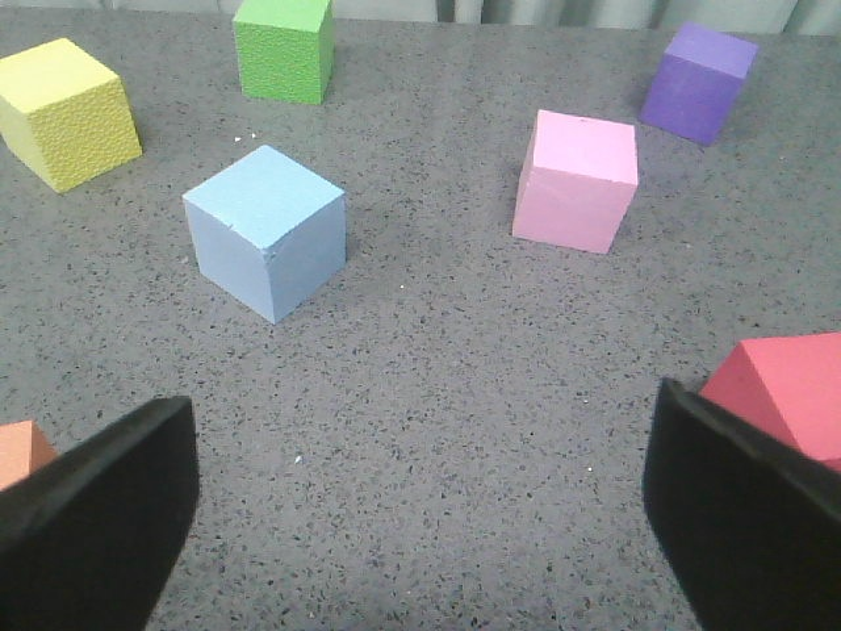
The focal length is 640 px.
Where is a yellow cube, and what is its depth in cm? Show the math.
Pixel: (66, 115)
Edges: (39, 46), (86, 179)
Size in the image = sqrt((86 - 39)^2 + (179 - 46)^2) = 141 px
Physical size: about 8.5 cm
Distance = focal length * physical size / size in the image = 640 * 8.5 / 141 = 38.6 cm
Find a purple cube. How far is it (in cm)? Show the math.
Pixel: (704, 65)
Edges: (677, 134), (718, 32)
Size in the image = sqrt((718 - 677)^2 + (134 - 32)^2) = 110 px
Physical size: about 8.1 cm
Distance = focal length * physical size / size in the image = 640 * 8.1 / 110 = 47.1 cm
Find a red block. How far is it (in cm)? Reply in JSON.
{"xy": [775, 381], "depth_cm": 28.9}
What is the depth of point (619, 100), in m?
0.539
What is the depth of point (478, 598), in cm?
27.4
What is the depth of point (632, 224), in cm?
43.9
